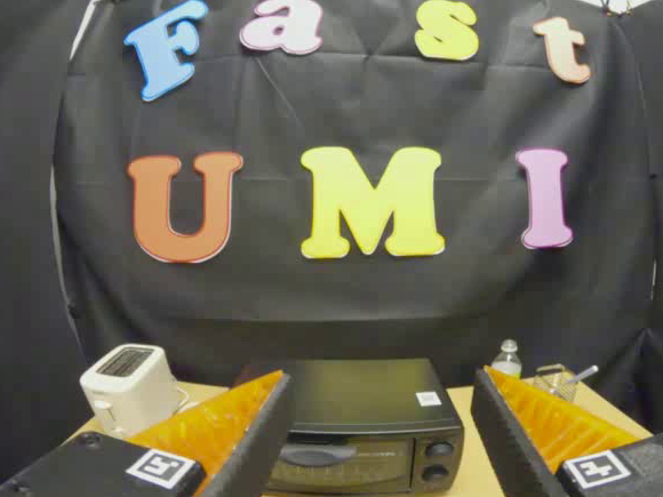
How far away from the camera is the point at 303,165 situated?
870 millimetres

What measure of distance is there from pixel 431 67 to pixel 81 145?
3.406 feet

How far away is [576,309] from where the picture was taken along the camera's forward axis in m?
0.85

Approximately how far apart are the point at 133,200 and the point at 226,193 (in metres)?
0.28

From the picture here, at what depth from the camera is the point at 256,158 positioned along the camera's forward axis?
0.87 m

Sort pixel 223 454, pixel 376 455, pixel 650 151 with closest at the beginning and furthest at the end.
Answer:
pixel 223 454
pixel 376 455
pixel 650 151

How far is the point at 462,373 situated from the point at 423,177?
0.59m

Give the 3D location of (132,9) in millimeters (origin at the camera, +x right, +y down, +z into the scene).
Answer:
(-744, -903, 841)

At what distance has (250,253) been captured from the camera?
876mm

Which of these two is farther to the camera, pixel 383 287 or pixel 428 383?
pixel 383 287

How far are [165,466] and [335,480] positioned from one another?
1.521ft

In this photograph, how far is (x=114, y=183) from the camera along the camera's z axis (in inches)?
34.44

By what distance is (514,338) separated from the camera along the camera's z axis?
86.2cm

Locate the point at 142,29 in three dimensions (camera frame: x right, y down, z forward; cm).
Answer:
(-65.4, -77.9, 85.1)

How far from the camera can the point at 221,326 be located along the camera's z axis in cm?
87.9

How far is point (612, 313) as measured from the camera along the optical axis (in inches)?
32.17

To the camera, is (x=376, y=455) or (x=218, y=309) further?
(x=218, y=309)

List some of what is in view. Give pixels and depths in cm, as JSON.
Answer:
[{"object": "closed toaster oven", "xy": [367, 439], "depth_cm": 39.6}]
